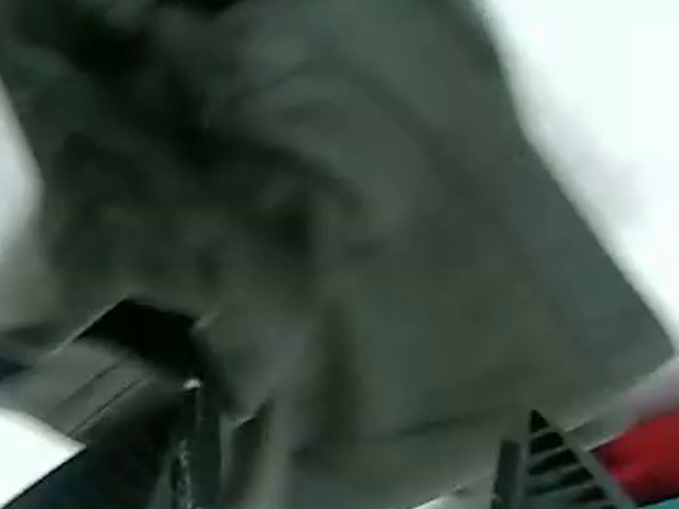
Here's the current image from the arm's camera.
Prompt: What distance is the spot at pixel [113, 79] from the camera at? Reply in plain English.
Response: The depth of the spot at pixel [113, 79] is 7.2 in.

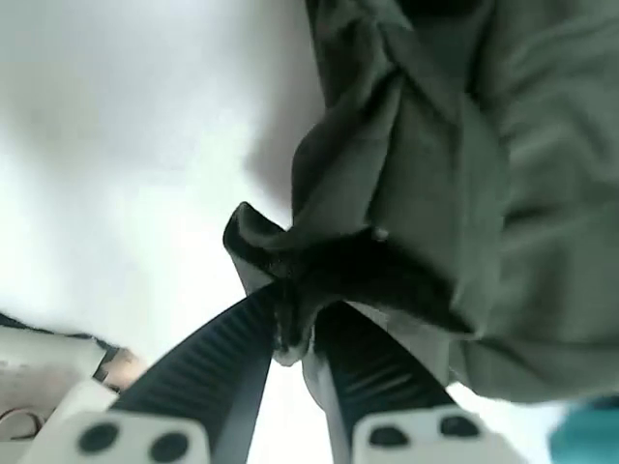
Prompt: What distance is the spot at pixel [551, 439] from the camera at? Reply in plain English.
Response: The depth of the spot at pixel [551, 439] is 6.5 in.

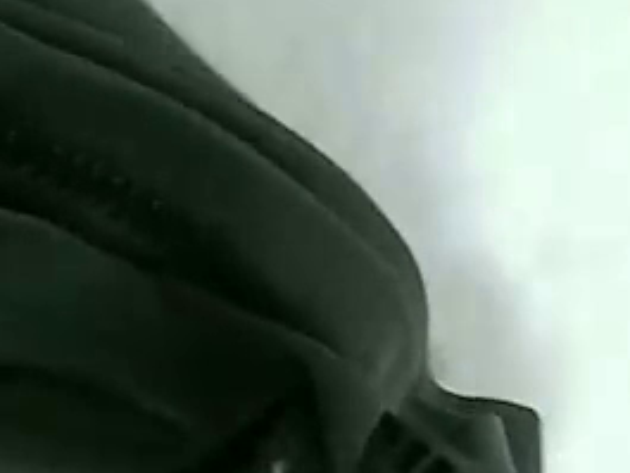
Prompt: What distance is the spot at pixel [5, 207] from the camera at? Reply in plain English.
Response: The depth of the spot at pixel [5, 207] is 5.5 in.

